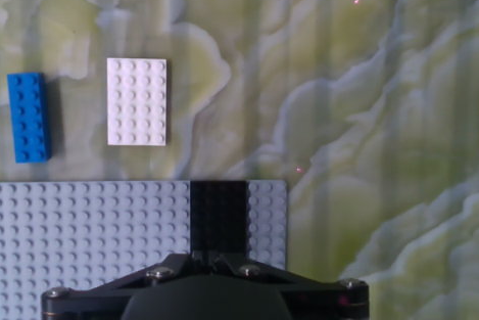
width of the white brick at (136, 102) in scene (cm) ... 3
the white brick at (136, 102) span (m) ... 0.05
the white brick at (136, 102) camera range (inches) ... 10
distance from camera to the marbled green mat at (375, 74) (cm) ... 26
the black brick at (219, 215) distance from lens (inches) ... 10
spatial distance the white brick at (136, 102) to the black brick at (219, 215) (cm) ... 8
